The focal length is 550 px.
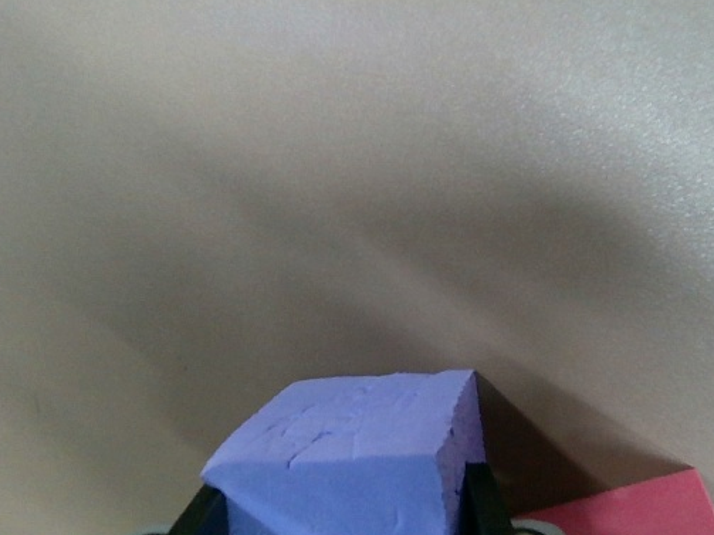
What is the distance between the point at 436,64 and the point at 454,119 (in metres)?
0.02

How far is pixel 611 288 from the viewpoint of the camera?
0.15 metres

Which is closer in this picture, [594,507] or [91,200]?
[594,507]

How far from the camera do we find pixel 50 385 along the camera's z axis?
233 millimetres

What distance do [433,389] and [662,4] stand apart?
11.6cm

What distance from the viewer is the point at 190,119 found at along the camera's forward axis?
0.620 feet

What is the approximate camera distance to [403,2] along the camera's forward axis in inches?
6.20

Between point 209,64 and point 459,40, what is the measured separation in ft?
0.27

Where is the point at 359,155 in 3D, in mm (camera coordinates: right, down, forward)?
(1, -34, 169)

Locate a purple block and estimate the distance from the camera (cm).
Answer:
(345, 501), 12.0 cm

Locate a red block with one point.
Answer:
[642, 532]

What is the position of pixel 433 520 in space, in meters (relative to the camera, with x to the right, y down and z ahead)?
(0.016, 0.054, 0.115)

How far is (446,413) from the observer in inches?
5.28

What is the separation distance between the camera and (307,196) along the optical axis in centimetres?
17.7

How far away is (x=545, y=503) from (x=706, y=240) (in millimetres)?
90

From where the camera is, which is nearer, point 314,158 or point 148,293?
point 314,158

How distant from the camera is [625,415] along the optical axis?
15.1 centimetres

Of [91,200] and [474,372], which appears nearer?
[474,372]

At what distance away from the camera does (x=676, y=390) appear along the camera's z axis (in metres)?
0.14
